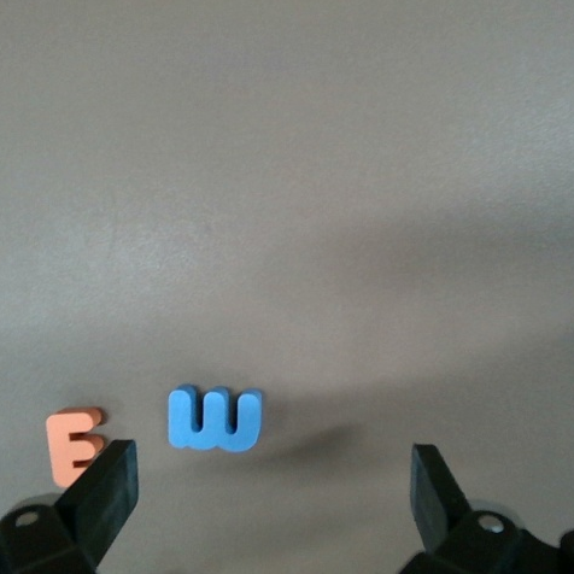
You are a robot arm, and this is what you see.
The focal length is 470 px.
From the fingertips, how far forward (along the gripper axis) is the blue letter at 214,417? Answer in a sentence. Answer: The forward distance from the fingertips along the tool axis to the blue letter at 214,417 is 0.9 inches.
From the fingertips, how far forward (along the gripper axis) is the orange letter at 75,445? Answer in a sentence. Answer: The forward distance from the fingertips along the tool axis to the orange letter at 75,445 is 1.1 inches.
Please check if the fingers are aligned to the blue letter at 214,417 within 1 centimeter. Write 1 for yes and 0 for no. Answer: 0
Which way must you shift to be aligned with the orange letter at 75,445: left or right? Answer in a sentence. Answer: Relative to my fingers, the orange letter at 75,445 is on my left.
